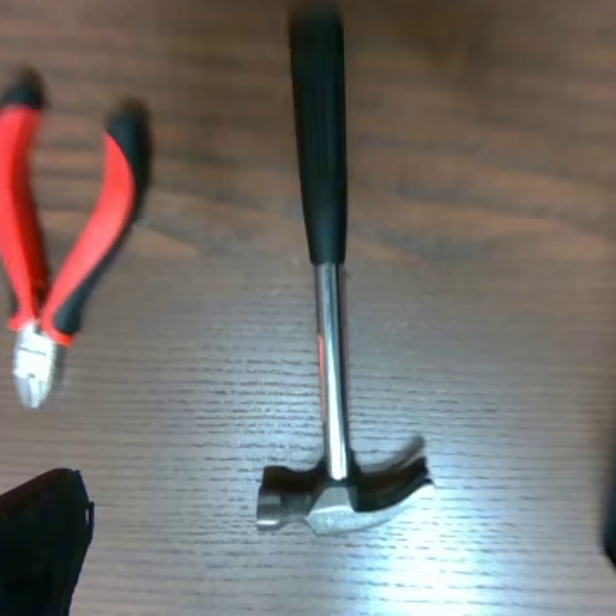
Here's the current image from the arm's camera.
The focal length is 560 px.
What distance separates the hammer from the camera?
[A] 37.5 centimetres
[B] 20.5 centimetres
B

